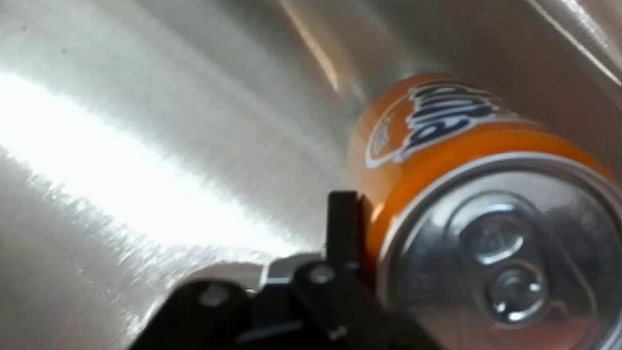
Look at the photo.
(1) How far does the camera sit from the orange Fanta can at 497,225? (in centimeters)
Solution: About 14.0 centimeters.
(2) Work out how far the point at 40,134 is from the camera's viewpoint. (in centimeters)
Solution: About 22.7 centimeters.
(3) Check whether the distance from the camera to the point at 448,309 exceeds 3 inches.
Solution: Yes.
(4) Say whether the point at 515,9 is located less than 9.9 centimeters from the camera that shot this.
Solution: No.
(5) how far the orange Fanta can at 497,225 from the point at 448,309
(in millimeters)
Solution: About 21 millimeters.
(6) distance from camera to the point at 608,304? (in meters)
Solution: About 0.141 meters.
